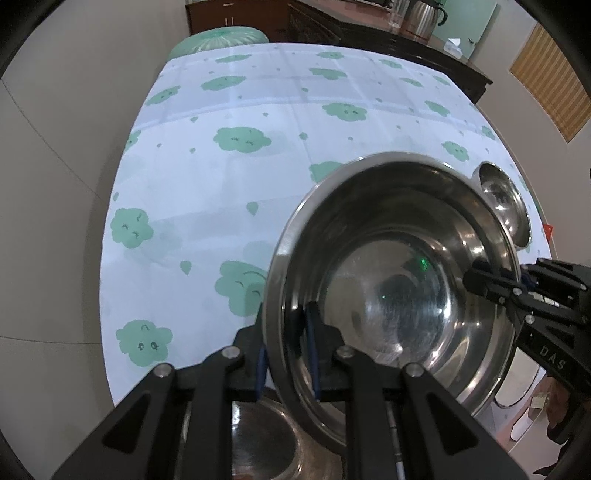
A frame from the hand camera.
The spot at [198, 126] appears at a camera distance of 25.1 cm.
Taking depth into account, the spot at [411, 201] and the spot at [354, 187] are 5.4 cm apart.
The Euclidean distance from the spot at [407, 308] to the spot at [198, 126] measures 31.4 cm.
